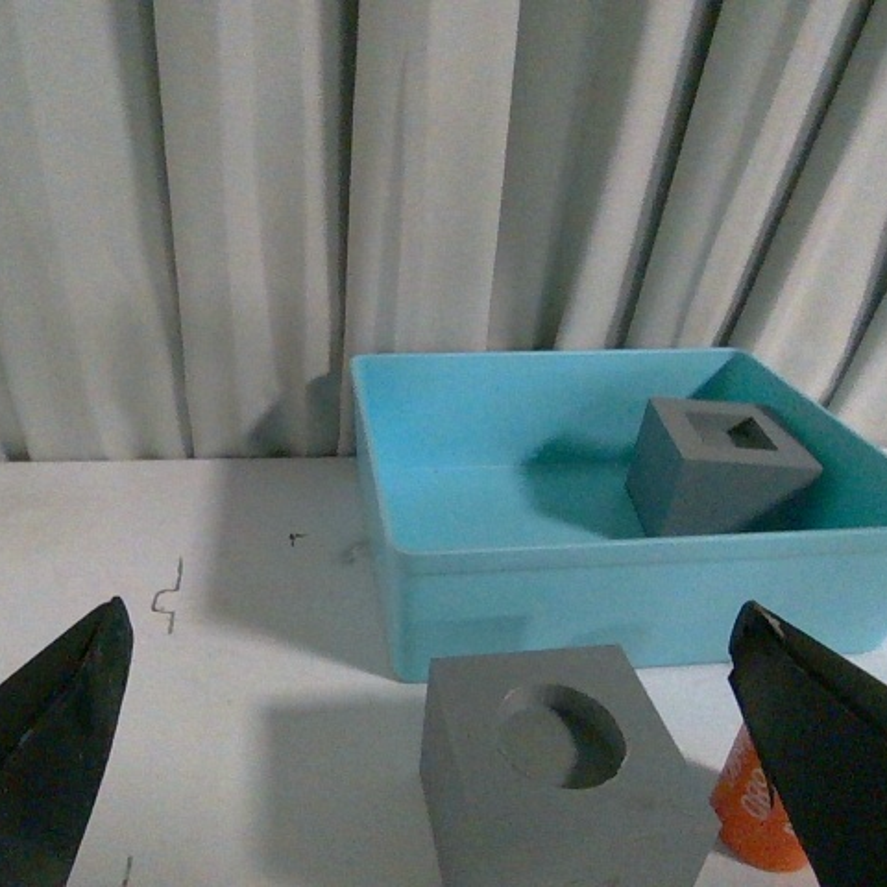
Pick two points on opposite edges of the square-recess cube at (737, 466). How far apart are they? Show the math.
Physical span ≈ 12.4 cm
Edge pixels: (631, 466), (819, 466)
Apparent span = 819 - 631 = 188 px
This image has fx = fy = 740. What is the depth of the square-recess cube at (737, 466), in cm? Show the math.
Distance from the camera = focal length * physical span / apparent span = 740 * 12.4 / 188 = 48.8 cm
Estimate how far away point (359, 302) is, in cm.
53.8
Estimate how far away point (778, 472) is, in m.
0.467
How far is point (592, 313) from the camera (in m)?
0.571
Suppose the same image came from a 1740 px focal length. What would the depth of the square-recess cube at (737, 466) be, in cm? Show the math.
Distance from the camera = focal length * physical span / apparent span = 1740 * 12.4 / 188 = 114.8 cm
